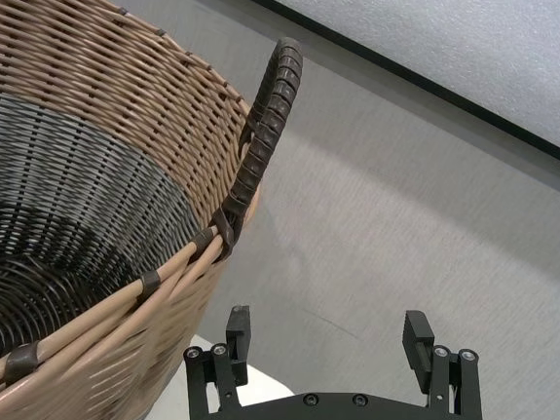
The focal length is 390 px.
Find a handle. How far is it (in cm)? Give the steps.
Position in the image: (268, 114)
Edge pixels: (222, 235), (296, 41)
Size in pixels = √((296 - 222)² + (235 - 41)²) = 208 px
Actual size ≈ 11.1 cm
Depth = focal length × actual size / size in pixels = 390 × 11.1 / 208 = 20.8 cm
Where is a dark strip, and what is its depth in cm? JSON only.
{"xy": [283, 11], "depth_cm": 43.0}
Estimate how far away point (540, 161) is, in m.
0.445
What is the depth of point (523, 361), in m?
0.536
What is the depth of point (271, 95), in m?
0.204
